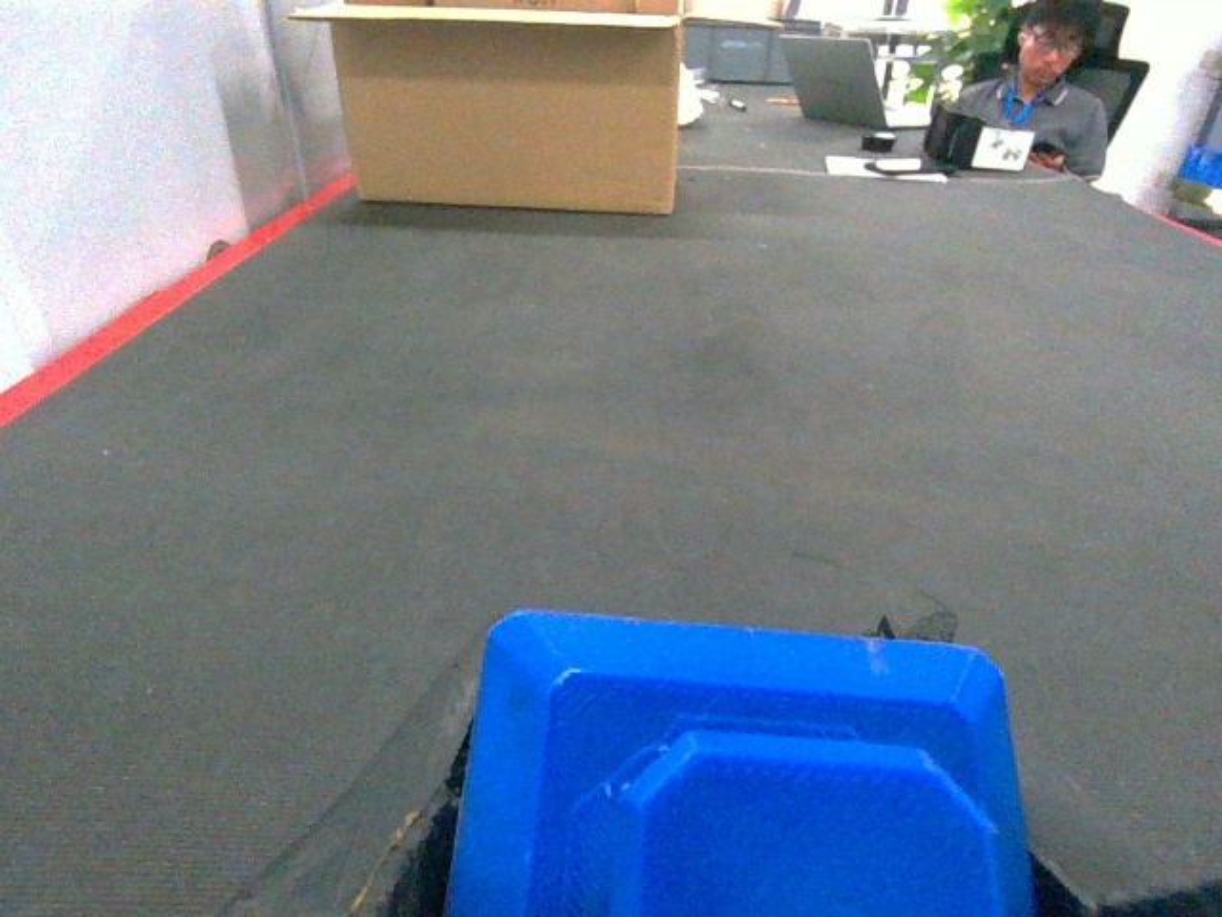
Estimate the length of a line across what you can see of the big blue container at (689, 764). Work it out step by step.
Actual size ~ 4.7 cm
Endpoints: (470, 764), (1014, 764)
Apparent size = 1014 - 470 = 544 px
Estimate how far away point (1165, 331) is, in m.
0.800
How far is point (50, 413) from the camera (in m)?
0.578
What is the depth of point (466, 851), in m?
0.062
